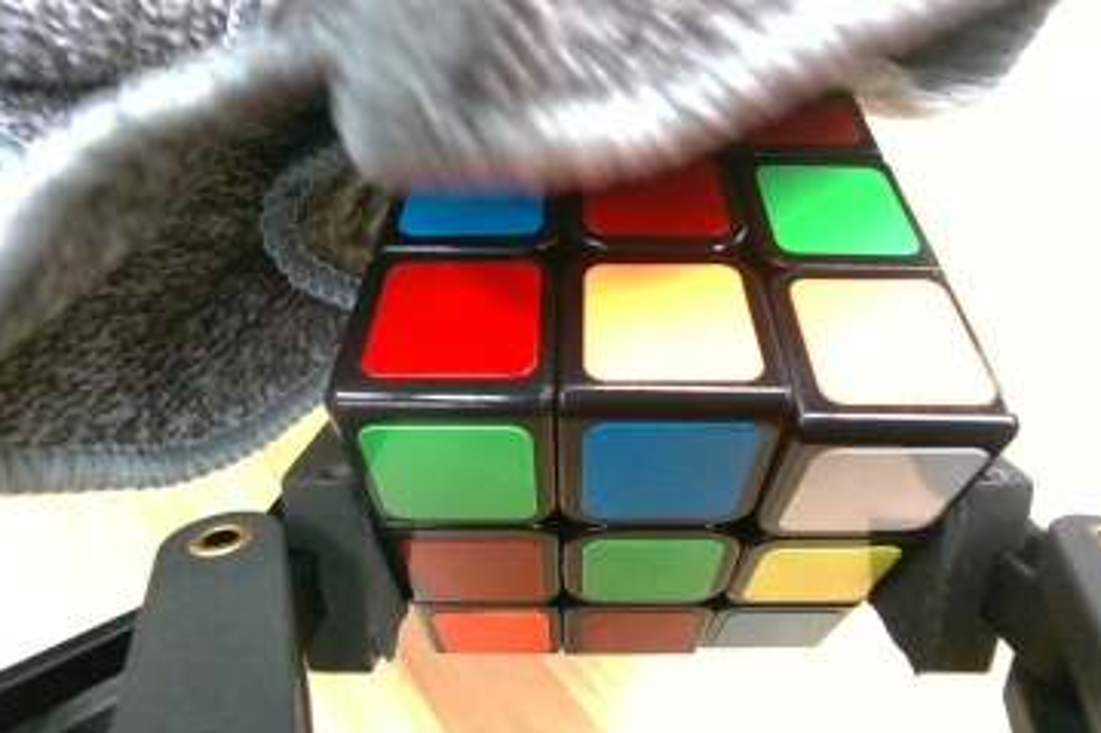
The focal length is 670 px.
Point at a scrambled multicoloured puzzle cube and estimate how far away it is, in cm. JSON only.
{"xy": [667, 406], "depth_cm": 5.7}
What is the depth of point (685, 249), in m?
0.068
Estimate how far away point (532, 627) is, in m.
0.089
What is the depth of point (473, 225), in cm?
6.9
